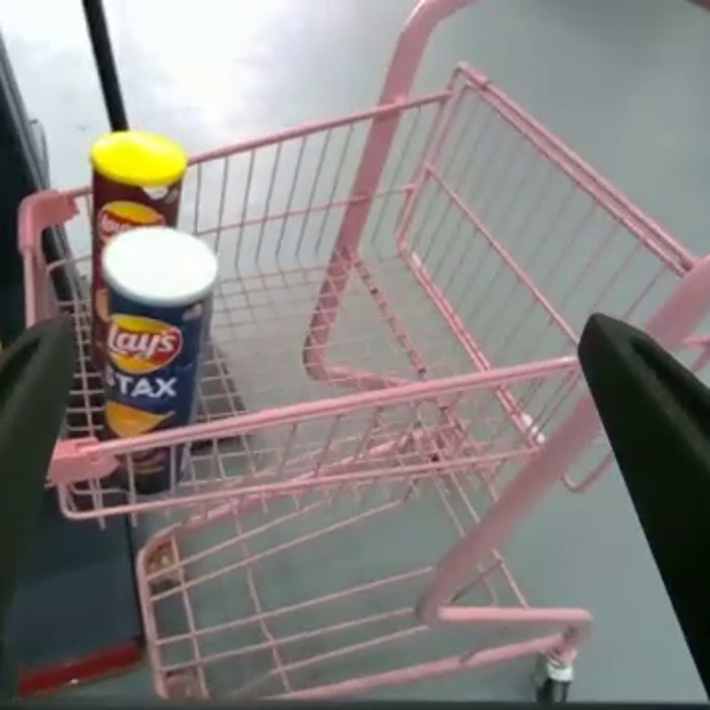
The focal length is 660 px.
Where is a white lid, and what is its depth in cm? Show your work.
Position in the image: (160, 266)
Endpoints: (102, 267), (216, 267)
Apparent size = 216 - 102 = 114 px
Physical size ≈ 6.4 cm
Distance from the camera = focal length × physical size / apparent size = 660 × 6.4 / 114 = 37.1 cm
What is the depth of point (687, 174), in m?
1.992
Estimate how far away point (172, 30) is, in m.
2.383
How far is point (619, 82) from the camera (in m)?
2.386
